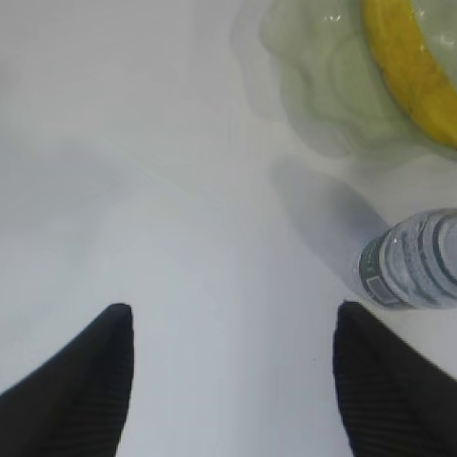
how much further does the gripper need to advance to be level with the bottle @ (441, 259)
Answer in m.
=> 0.121 meters
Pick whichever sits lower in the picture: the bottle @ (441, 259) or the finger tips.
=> the finger tips
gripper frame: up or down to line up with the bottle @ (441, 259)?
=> down
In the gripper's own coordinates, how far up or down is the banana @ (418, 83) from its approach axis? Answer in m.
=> up by 0.035 meters
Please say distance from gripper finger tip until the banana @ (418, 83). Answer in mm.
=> 326 millimeters
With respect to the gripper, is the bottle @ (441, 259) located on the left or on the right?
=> right
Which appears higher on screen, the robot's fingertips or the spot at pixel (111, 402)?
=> the robot's fingertips
